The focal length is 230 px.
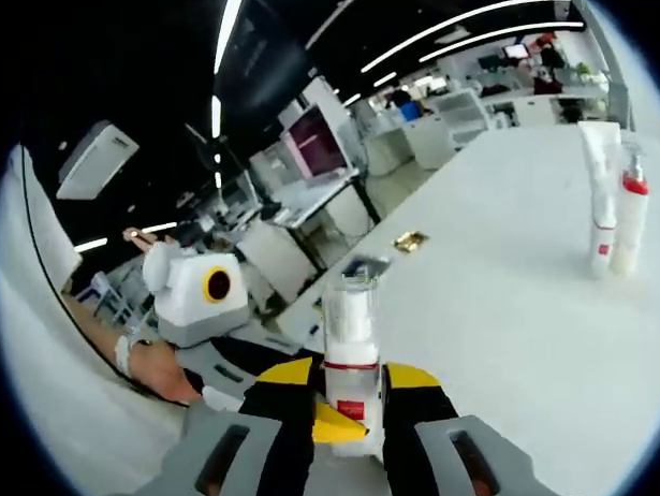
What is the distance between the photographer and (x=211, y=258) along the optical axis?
0.152 metres

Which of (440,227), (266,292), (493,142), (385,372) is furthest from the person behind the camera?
(266,292)

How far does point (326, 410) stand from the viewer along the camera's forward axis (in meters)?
0.097

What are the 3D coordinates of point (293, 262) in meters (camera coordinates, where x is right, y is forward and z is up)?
(-0.281, 1.734, -0.110)

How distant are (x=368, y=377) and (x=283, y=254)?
1644mm

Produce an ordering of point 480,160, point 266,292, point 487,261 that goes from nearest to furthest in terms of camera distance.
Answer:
point 487,261 → point 480,160 → point 266,292

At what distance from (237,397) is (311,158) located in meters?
0.745

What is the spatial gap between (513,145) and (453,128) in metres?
1.298

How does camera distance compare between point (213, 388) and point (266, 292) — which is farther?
point (266, 292)

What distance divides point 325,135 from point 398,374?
2.102ft

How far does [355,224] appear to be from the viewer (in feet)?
6.255

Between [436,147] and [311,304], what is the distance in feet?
8.444

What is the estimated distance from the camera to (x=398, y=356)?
0.254 m

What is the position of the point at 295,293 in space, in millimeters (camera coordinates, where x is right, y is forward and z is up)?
(-272, 1750, -357)

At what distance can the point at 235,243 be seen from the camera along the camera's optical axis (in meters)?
1.617

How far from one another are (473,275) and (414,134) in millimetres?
2676

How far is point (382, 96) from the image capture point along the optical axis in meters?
3.941

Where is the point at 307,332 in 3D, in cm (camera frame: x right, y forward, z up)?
(-4.2, 39.5, -15.4)

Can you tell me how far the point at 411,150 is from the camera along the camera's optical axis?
318.7 centimetres

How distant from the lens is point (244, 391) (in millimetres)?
105

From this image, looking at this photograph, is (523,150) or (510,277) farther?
(523,150)

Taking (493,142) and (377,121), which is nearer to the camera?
(493,142)

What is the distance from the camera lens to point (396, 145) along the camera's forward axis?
3.156 metres
